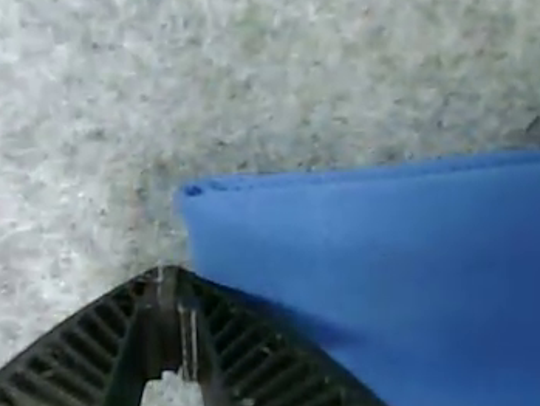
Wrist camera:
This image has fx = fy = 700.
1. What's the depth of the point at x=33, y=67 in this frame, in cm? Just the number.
10.1
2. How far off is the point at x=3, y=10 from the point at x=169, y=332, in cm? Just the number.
5.5
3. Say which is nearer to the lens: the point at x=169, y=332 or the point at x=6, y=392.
point at x=6, y=392
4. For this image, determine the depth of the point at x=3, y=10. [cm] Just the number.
9.7
